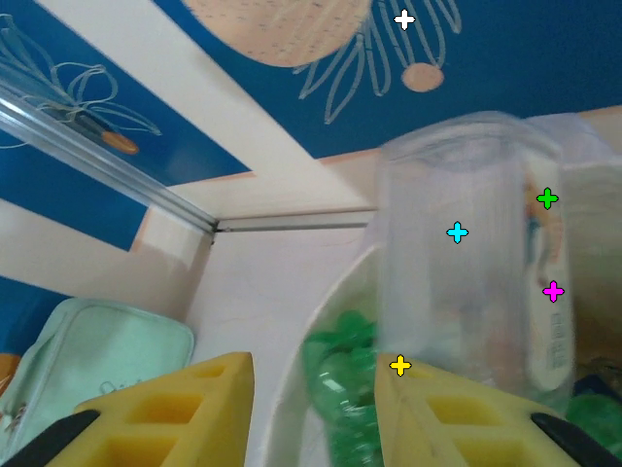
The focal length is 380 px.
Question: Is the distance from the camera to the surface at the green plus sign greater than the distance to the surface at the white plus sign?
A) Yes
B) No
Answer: B

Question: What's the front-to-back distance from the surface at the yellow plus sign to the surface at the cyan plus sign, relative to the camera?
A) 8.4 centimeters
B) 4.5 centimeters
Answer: B

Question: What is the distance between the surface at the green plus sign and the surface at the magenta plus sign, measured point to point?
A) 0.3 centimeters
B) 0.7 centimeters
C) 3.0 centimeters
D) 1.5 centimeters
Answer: C

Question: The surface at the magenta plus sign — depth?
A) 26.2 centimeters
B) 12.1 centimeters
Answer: B

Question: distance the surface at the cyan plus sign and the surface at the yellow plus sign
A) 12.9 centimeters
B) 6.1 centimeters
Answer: B

